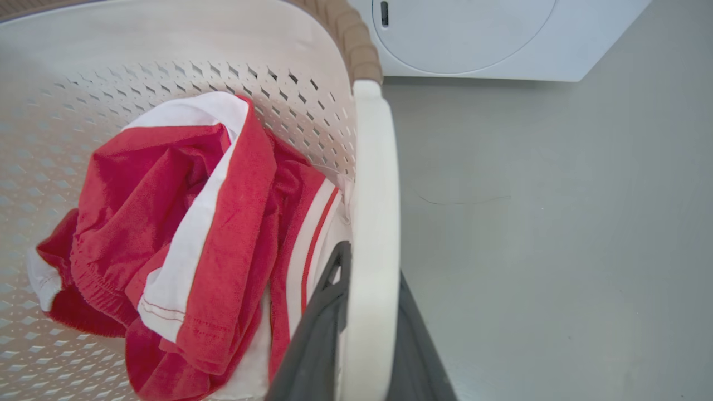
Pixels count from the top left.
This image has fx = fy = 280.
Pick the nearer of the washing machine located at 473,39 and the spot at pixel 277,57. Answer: spot at pixel 277,57
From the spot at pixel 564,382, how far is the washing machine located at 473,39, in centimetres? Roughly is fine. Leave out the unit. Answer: 24
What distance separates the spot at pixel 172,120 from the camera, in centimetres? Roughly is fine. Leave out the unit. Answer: 15
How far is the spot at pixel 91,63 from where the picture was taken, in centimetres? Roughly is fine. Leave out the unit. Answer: 14
